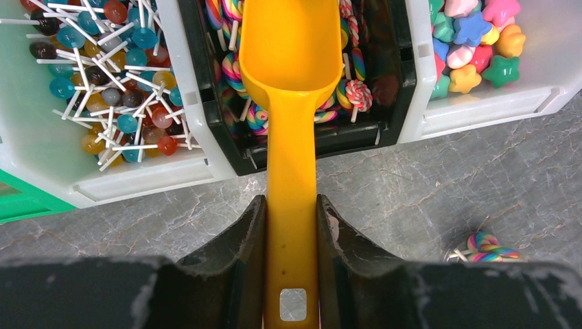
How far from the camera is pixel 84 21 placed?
194mm

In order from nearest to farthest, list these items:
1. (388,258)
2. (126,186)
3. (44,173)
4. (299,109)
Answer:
(388,258) → (299,109) → (44,173) → (126,186)

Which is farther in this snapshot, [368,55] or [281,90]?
[368,55]

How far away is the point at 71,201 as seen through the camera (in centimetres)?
20.8

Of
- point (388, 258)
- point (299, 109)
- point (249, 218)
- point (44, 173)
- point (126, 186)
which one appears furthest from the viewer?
point (126, 186)

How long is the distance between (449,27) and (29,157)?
0.289 m

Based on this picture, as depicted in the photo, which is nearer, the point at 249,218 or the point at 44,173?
the point at 249,218

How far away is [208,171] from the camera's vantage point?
0.209 m

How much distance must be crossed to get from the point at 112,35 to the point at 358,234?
19.8cm

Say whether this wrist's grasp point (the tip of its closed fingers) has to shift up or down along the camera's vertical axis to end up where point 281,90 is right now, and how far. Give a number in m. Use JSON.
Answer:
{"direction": "up", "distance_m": 0.056}

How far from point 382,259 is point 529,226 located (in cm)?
26.7

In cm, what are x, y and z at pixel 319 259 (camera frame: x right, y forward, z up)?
(0.9, 11.0, -3.5)

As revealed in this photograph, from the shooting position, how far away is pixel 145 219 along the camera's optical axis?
0.838 ft

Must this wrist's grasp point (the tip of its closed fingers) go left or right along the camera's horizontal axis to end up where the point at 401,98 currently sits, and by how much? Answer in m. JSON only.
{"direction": "right", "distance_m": 0.063}

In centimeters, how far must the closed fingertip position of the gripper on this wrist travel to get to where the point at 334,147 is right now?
7.5

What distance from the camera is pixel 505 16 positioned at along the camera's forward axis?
0.688 feet

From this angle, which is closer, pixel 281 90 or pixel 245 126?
pixel 281 90

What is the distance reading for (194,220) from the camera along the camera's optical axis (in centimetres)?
25.6

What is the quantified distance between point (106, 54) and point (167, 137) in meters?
0.069

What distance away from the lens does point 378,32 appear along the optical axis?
0.179 meters

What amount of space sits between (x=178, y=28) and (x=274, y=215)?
113 millimetres

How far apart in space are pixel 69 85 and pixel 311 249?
0.667 feet

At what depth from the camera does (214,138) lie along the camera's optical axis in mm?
175

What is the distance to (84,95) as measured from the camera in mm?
212

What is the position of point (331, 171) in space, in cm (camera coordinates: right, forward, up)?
(3.1, 25.2, -0.5)

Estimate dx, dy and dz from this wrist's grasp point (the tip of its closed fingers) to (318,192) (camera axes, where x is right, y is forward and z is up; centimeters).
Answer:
(2.2, 10.5, -0.5)

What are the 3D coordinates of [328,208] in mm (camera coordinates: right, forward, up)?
(14, 123, -18)
